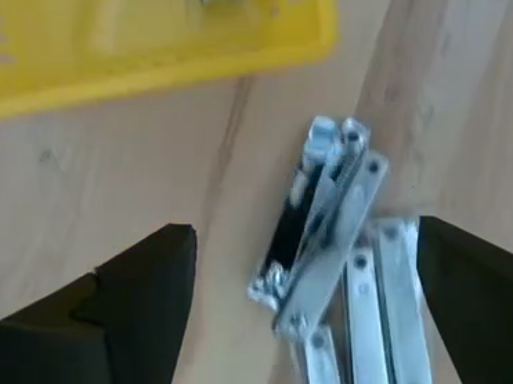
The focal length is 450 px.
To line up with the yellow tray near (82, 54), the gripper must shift left.
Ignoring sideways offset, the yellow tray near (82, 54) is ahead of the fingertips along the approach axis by 0.07 m.
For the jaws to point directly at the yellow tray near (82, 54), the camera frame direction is up.
